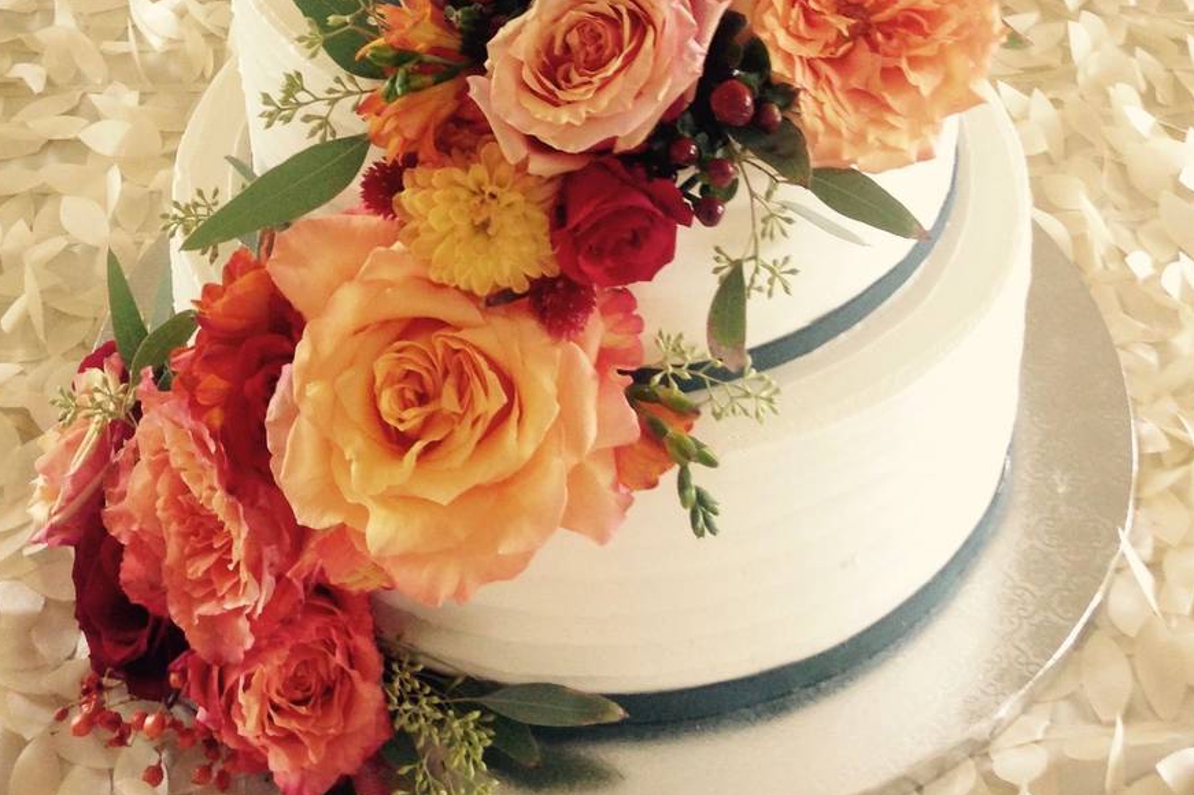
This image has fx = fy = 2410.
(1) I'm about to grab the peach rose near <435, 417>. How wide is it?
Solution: 10.5 cm
